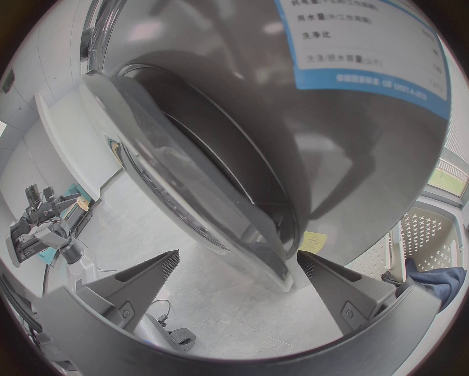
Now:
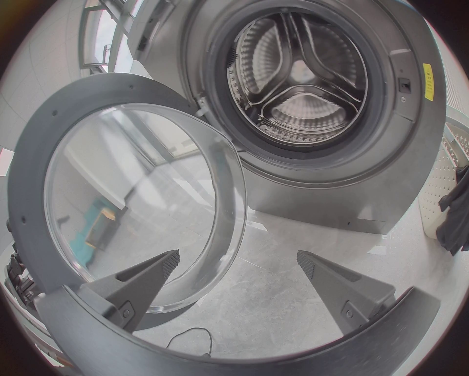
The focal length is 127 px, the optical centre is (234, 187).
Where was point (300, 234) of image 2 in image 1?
[228, 267]
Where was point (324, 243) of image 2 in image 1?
[243, 281]
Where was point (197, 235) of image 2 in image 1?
[153, 246]
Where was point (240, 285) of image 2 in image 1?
[176, 296]
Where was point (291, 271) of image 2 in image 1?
[213, 295]
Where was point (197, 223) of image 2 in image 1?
[155, 235]
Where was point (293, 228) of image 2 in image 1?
[224, 261]
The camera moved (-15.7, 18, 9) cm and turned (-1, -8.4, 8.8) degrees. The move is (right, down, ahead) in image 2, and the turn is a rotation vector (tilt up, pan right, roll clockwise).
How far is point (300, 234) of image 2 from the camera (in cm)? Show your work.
In image 1: (228, 267)
Lens distortion: too large to triangulate
Depth ≈ 45.6 cm
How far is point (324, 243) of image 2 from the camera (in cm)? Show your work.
In image 1: (243, 281)
Lens distortion: too large to triangulate
Depth ≈ 38.2 cm
